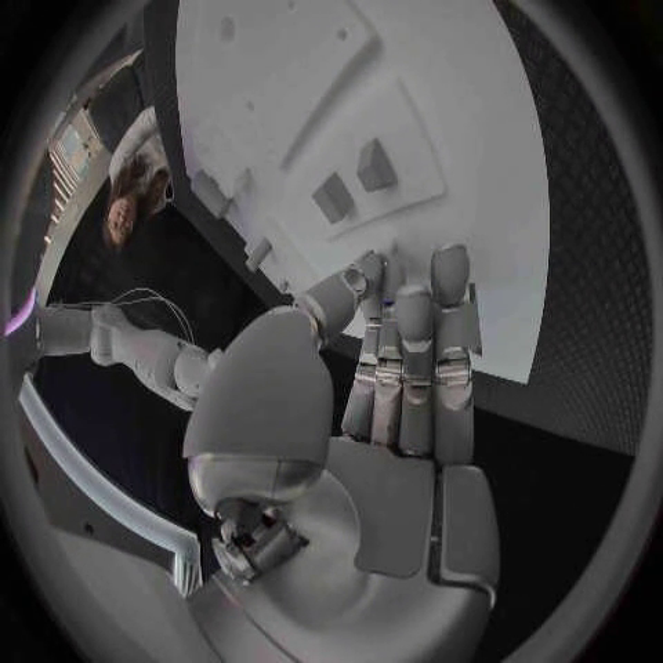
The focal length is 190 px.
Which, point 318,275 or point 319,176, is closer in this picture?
point 319,176

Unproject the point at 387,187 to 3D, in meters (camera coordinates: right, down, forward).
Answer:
(0.030, -0.066, 0.093)

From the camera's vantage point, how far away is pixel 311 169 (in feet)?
0.380

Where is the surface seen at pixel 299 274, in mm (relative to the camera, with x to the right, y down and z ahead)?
(-50, -66, 260)

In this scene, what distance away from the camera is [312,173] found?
0.386 ft

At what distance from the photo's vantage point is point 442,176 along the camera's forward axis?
74 millimetres

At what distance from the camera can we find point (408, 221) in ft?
0.355

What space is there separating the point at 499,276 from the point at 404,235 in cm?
6.8

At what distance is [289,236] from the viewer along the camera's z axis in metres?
0.208

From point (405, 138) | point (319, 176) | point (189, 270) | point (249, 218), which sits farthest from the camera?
point (189, 270)

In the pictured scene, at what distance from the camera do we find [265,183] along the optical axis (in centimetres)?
16.0

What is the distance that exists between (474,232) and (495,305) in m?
0.052

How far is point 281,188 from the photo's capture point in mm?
155

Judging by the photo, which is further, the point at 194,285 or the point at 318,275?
the point at 194,285

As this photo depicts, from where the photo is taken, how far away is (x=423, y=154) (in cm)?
6.9

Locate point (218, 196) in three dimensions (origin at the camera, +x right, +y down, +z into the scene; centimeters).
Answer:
(-15.7, -14.8, 20.3)

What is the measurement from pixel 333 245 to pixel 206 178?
0.643ft

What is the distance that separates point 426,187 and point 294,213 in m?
0.128

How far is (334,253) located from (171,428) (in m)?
1.413

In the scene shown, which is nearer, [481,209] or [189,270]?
[481,209]

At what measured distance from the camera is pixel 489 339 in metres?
0.129

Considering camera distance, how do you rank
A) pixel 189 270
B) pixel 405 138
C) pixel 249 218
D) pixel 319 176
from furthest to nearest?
1. pixel 189 270
2. pixel 249 218
3. pixel 319 176
4. pixel 405 138

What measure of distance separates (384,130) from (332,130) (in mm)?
37
